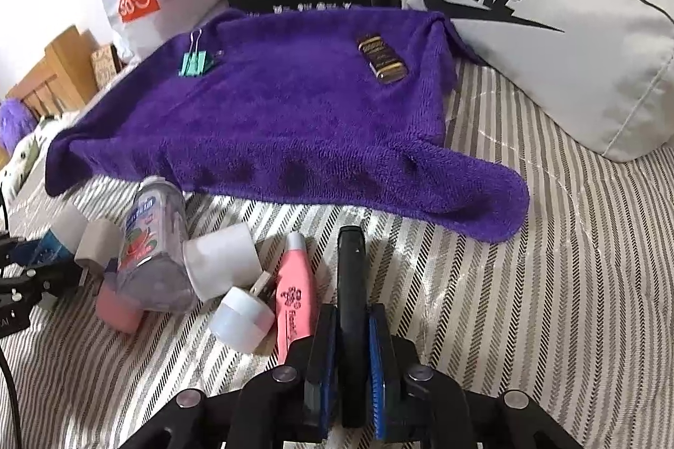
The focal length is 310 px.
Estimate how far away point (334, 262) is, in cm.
14.4
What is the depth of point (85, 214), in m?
0.190
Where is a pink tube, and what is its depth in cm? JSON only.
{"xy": [296, 304], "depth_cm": 12.2}
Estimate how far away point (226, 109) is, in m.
0.219
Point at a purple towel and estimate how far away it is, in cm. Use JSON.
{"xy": [293, 120], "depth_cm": 19.8}
